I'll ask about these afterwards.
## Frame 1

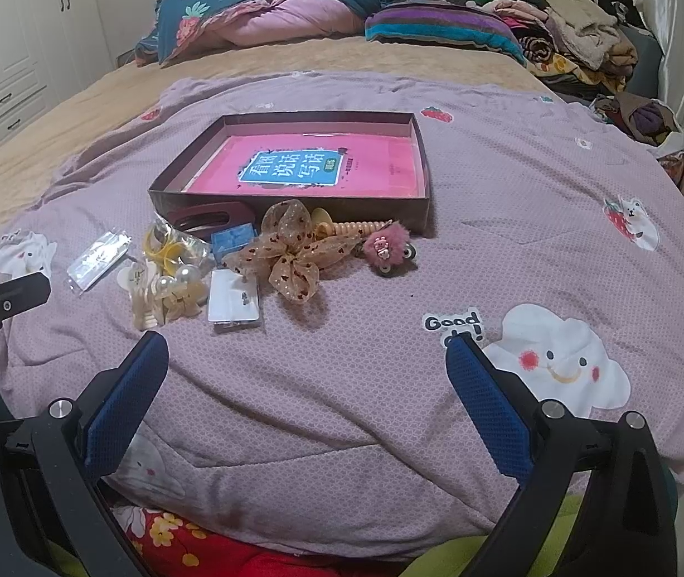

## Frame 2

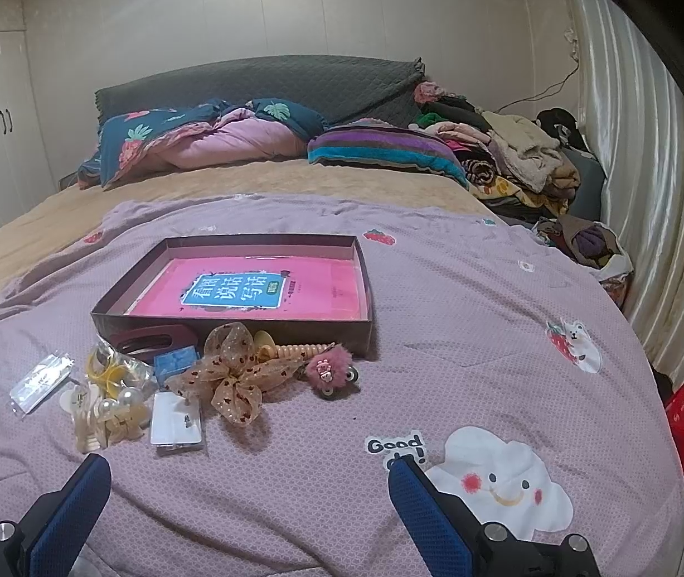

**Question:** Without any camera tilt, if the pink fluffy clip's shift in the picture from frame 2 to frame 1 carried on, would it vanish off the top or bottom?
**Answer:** Top

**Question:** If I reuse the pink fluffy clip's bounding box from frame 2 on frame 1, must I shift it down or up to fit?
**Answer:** Up

